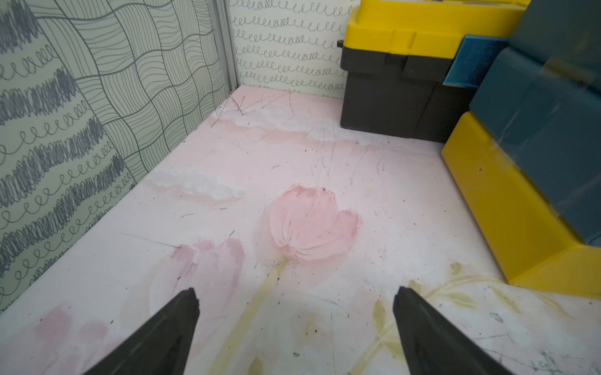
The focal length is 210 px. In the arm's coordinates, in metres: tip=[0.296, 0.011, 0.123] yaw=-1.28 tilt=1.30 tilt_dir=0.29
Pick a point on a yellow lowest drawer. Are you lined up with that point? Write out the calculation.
Yellow lowest drawer: at (545, 261)
Spot straight below the gripper: (296, 358)
Gap right in the image ≈ 0.213 m
Gap up in the image ≈ 0.054 m
Image right, in the arm's axes = (cos(yaw), sin(yaw)) = (cos(-1.28), sin(-1.28)) = (0.287, -0.958)
Image up, in the arm's axes = (-sin(yaw), cos(yaw)) = (0.958, 0.287)
Move = gap right × image right + gap up × image up = 0.213 × (0.287, -0.958) + 0.054 × (0.958, 0.287) = (0.113, -0.189) m
New position = tip + move = (0.296, 0.011) + (0.113, -0.189) = (0.409, -0.178) m
Length of the move = √(0.113² + (-0.189)²) = 0.220 m
Lined up (within 0.02 m)? 0.220 ≥ 0.02, so no
